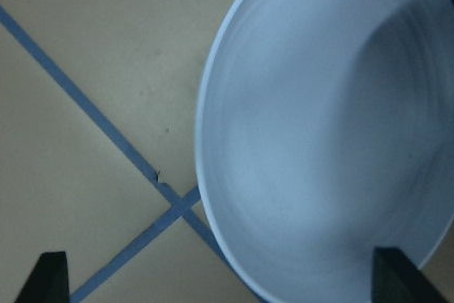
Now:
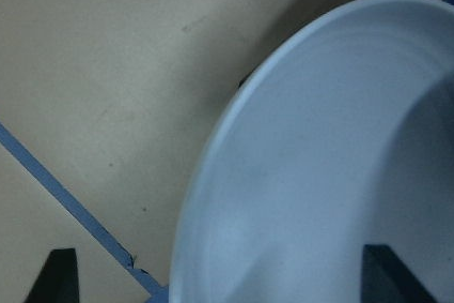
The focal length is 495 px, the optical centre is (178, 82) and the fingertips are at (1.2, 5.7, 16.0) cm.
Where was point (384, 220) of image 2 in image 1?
[353, 122]
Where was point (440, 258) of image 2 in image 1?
[402, 155]
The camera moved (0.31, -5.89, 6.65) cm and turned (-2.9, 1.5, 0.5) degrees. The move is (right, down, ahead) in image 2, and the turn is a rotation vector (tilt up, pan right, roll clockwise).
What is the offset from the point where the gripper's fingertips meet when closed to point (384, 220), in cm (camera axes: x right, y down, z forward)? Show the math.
Match in image 1: (353, 122)
Lens distortion: small
Without the rotation = (353, 122) rotated by (2.9, -1.5, -0.5) degrees = (338, 95)
Shift in y = 95 - 220 = -125 px
Pixels from centre = 95 - 82 = 13 px
Depth = (focal length * move down - pixels from centre * move ahead) / shift = (495 * (-5.89) - 13 * 6.65) / (-125) = (-2915.55 - 86.45) / (-125) = -3002 / (-125) = 24.0 cm
Right of the camera = (x - centre x) * depth / focal length = (384 - 178) * 24.0 / 495 = 10.0 cm
Down from the camera = (y - centre y) * depth / focal length = (220 - 82) * 24.0 / 495 = 6.7 cm
From the fingertips = (right, down, depth) - fingertips = (10.0, 6.7, 24.0) - (1.2, 5.7, 16.0) = (8.8, 1.0, 8.0) cm
Between the fingers? no
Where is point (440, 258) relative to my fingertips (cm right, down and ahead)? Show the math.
Match in image 1: (402, 155)
Lens distortion: small
Without the rotation = (402, 155) rotated by (2.9, -1.5, -0.5) degrees = (386, 127)
Shift in y = 127 - 258 = -131 px
Pixels from centre = 127 - 82 = 45 px
Depth = (focal length * move down - pixels from centre * move ahead) / shift = (495 * (-5.89) - 45 * 6.65) / (-131) = (-2915.55 - 299.25) / (-131) = -3214.8 / (-131) = 24.5 cm
Right of the camera = (x - centre x) * depth / focal length = (440 - 178) * 24.5 / 495 = 13.0 cm
Down from the camera = (y - centre y) * depth / focal length = (258 - 82) * 24.5 / 495 = 8.7 cm
From the fingertips = (right, down, depth) - fingertips = (13.0, 8.7, 24.5) - (1.2, 5.7, 16.0) = (11.8, 3.0, 8.5) cm
Between the fingers? no
